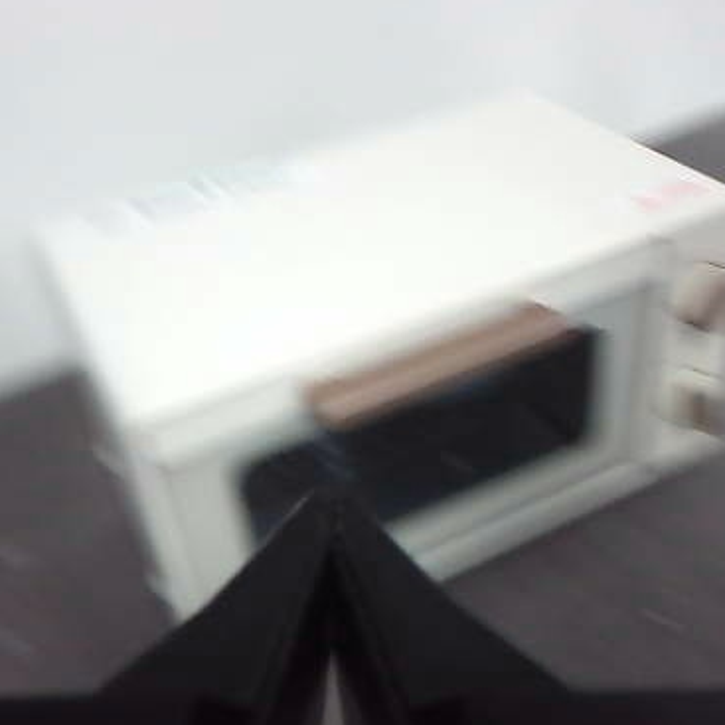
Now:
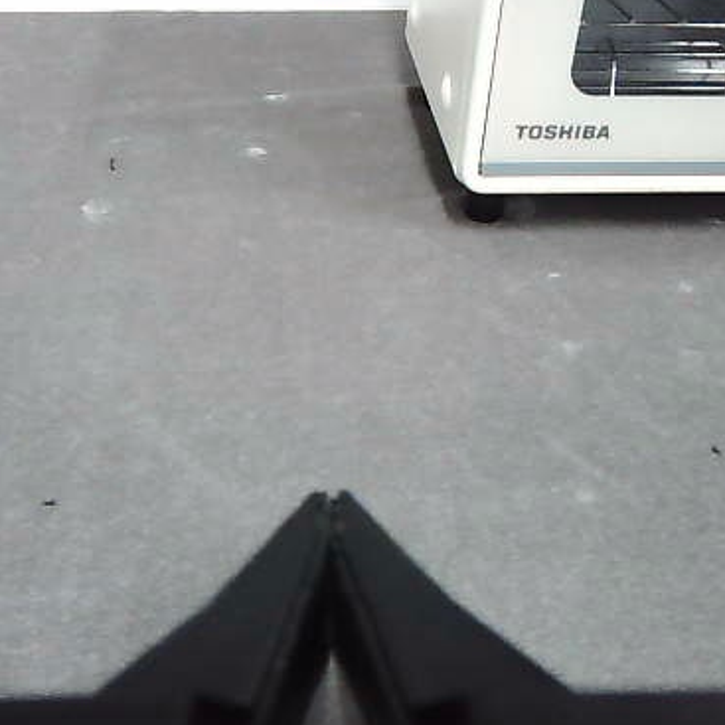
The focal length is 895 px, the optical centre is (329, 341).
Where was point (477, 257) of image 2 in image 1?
hidden
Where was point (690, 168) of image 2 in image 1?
hidden
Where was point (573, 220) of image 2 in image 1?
hidden
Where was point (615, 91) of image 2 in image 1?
hidden
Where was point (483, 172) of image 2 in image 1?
hidden
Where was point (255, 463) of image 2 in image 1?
out of view
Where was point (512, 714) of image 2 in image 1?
on the gripper
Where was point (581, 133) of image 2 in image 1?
hidden
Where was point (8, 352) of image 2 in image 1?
out of view
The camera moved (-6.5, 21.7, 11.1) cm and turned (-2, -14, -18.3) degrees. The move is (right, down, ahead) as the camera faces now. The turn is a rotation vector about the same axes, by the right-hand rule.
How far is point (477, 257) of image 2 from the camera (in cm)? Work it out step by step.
In image 1: hidden, so can't triangulate
Depth ≈ 39.8 cm
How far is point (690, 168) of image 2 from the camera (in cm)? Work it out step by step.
In image 1: hidden, so can't triangulate
Depth ≈ 39.3 cm
